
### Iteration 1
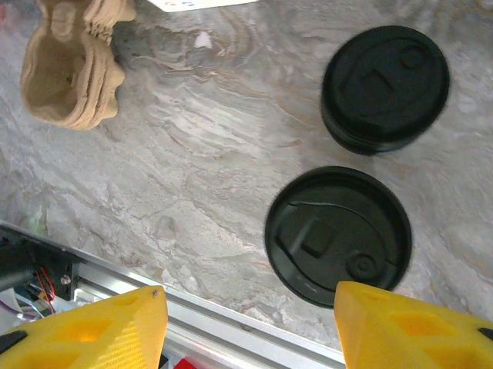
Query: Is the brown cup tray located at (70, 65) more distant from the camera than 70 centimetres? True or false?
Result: False

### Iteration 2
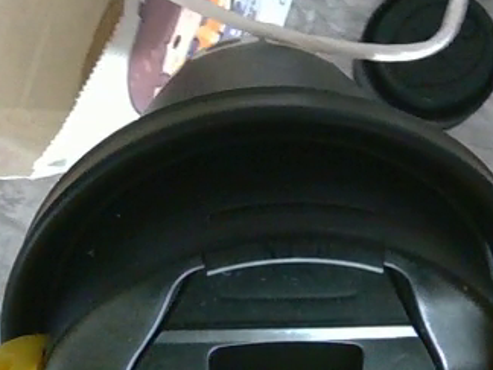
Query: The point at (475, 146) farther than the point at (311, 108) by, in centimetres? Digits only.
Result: 32
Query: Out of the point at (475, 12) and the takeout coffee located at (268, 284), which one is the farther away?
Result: point at (475, 12)
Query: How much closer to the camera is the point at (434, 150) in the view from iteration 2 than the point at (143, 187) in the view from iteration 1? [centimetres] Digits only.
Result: 29
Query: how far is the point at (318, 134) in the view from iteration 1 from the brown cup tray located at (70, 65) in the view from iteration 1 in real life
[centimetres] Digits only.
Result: 31
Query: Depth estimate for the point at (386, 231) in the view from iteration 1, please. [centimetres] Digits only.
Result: 16
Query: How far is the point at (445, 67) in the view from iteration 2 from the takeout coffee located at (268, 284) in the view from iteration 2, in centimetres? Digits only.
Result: 30
